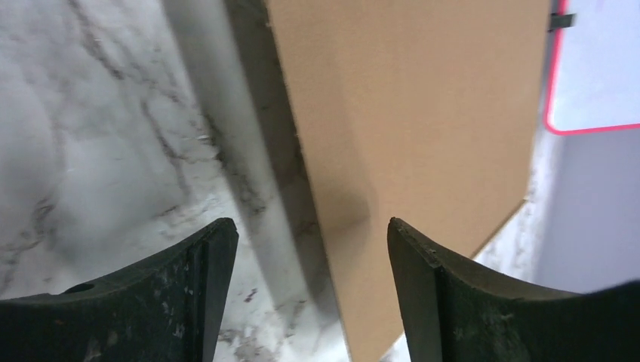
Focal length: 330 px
- If the whiteboard near column 594, row 73 were pushed to the left in the image, would it end up nearer the photo's centre?
- yes
- Would nudging the camera rightward bring the whiteboard near column 594, row 73 closer to the middle of the view?
- yes
